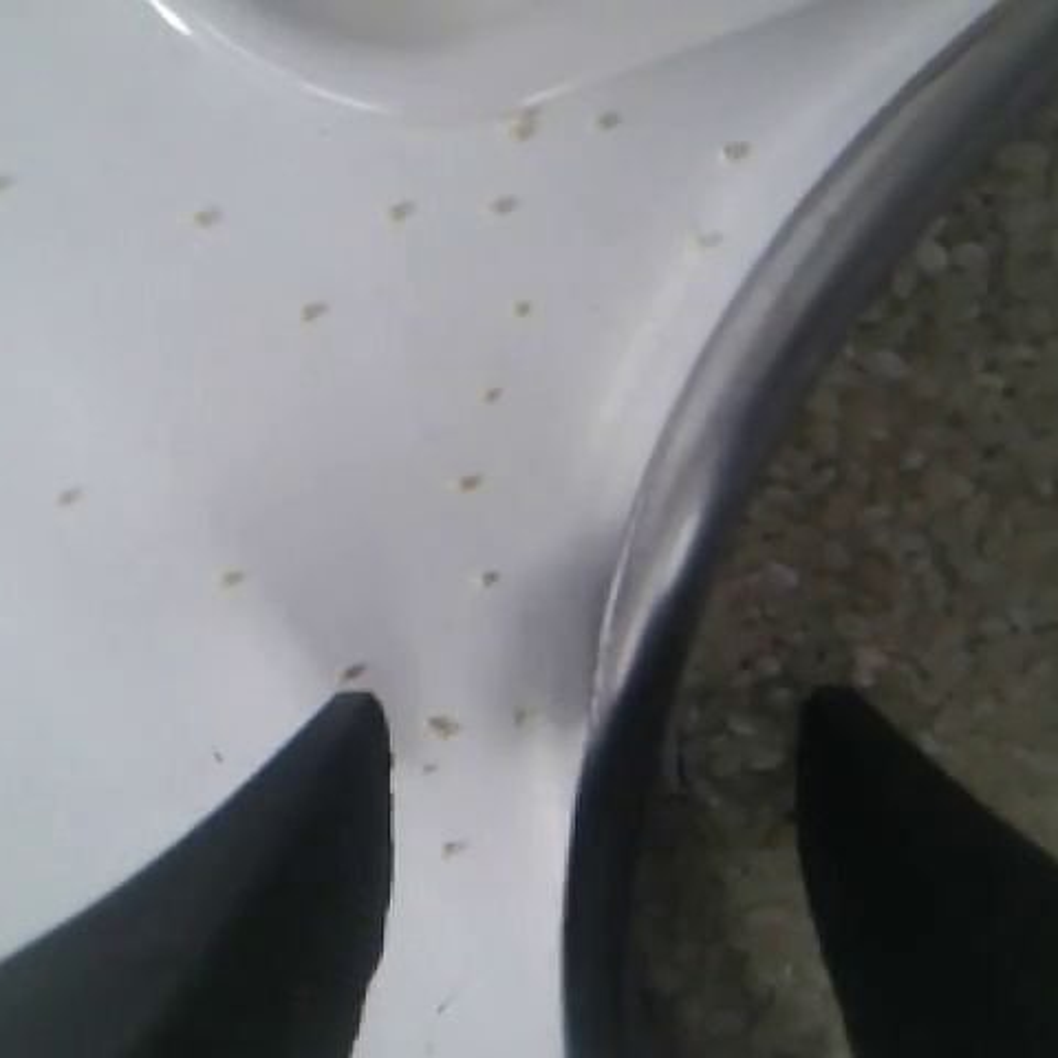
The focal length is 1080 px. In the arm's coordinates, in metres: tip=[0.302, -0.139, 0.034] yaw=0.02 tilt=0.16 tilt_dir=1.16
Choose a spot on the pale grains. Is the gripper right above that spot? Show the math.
Pale grains: at (979, 441)
Where the gripper would land: (584, 715)
Offset right in the image: about 0.042 m
Offset up in the image: about 0.036 m
Image right, in the arm's axes = (cos(yaw), sin(yaw)) = (cos(0.02), sin(0.02)) = (1.000, 0.020)
Image up, in the arm's axes = (-sin(yaw), cos(yaw)) = (-0.020, 1.000)
Move = offset right * image right + offset up * image up = 0.042 * (1.000, 0.020) + 0.036 * (-0.020, 1.000) = (0.041, 0.037) m
Target = tip + move = (0.302, -0.139) + (0.041, 0.037) = (0.343, -0.102) m
Length of the move = sqrt(0.041^2 + 0.037^2) = 0.055 m
Lined up (within 0.02 m)? 0.055 >= 0.02, so no
